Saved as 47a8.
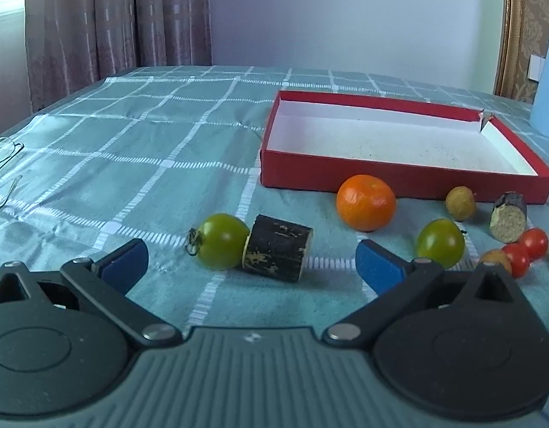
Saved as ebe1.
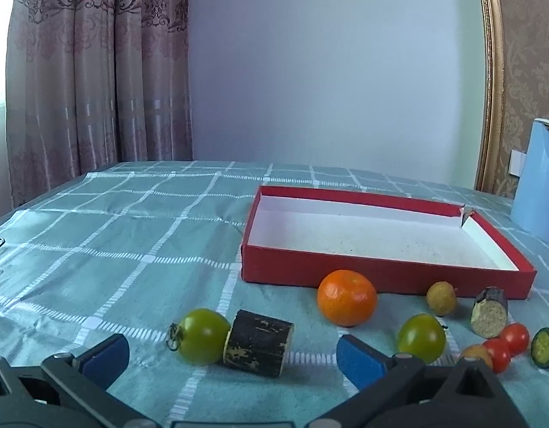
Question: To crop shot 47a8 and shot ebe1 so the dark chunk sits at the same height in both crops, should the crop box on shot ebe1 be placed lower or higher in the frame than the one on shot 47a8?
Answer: lower

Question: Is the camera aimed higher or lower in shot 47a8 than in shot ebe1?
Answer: lower

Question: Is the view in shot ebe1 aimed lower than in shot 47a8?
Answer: no

